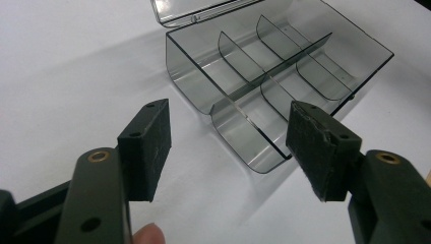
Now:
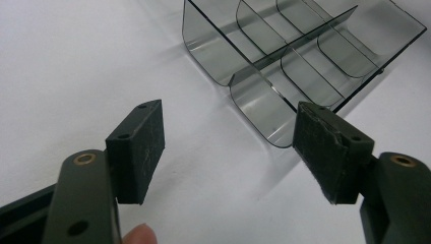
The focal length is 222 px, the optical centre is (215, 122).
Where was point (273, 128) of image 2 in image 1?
[254, 153]
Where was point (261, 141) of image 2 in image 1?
[242, 167]
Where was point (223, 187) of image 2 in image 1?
[205, 214]
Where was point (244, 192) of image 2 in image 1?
[226, 218]
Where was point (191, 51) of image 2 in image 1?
[175, 81]
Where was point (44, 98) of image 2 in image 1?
[30, 131]
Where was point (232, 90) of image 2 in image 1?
[213, 119]
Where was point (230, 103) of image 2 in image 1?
[212, 130]
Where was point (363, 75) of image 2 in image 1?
[339, 98]
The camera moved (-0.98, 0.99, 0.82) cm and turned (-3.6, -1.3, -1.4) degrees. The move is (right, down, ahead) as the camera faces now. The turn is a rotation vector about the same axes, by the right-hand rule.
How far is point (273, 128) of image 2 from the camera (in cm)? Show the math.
In image 1: (254, 153)
Lens distortion: small
Corrected for the turn = (254, 153) rotated by (3.6, 1.3, 1.4) degrees = (258, 140)
Shift in x = 258 - 273 = -15 px
Pixels from centre = 258 - 215 = 43 px
Depth = (focal length * move right - pixels from centre * move ahead) / shift = (222 * (-0.98) - 43 * 0.82) / (-15) = (-217.56 - 35.26) / (-15) = -252.82 / (-15) = 16.9 cm
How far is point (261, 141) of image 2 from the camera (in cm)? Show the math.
In image 1: (242, 167)
Lens distortion: small
Corrected for the turn = (242, 167) rotated by (3.6, 1.3, 1.4) degrees = (246, 153)
Shift in x = 246 - 261 = -15 px
Pixels from centre = 246 - 215 = 31 px
Depth = (focal length * move right - pixels from centre * move ahead) / shift = (222 * (-0.98) - 31 * 0.82) / (-15) = (-217.56 - 25.42) / (-15) = -242.98 / (-15) = 16.2 cm
